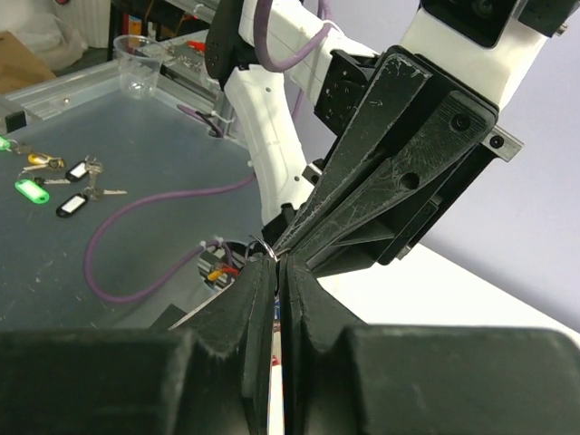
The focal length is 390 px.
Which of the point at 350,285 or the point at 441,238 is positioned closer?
the point at 350,285

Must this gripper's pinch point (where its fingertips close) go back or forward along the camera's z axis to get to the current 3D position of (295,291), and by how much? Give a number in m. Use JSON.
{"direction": "back", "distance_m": 0.041}

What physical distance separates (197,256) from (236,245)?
0.060 meters

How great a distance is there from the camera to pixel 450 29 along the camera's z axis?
0.170 meters

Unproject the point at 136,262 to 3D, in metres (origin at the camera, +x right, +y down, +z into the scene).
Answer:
(-0.195, 0.057, 0.496)

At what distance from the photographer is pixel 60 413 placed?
0.030 m

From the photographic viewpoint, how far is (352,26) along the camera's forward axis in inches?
22.79

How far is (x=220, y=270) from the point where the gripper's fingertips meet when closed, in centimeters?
37.5

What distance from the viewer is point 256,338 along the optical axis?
8.6 centimetres

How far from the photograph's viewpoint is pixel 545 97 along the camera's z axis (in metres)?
0.528

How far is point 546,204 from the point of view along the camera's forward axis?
60.3 cm

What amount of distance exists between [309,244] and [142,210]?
1.455 ft

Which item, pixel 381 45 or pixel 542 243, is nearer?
pixel 381 45

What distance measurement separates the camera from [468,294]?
2.145 feet

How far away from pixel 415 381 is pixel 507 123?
24.79 inches

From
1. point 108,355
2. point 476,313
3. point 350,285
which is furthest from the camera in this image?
point 476,313

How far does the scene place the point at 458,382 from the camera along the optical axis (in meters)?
0.032

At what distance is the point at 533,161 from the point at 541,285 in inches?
9.28

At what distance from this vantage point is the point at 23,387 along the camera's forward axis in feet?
0.101

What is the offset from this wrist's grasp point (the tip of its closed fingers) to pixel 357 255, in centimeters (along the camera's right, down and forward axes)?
(4.1, 0.2, 6.4)

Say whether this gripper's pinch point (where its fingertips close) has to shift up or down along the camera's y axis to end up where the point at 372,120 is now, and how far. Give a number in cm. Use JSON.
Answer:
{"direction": "up", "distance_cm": 6.3}

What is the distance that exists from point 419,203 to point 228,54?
1.148 ft

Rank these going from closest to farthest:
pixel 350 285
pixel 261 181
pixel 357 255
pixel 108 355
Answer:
pixel 108 355 → pixel 357 255 → pixel 261 181 → pixel 350 285

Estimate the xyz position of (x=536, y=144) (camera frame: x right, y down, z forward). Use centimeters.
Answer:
(35.4, -10.5, 56.3)

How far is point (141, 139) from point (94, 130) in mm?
75

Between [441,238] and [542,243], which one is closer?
[542,243]

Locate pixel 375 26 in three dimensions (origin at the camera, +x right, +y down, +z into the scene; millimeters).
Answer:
(124, -276, 567)
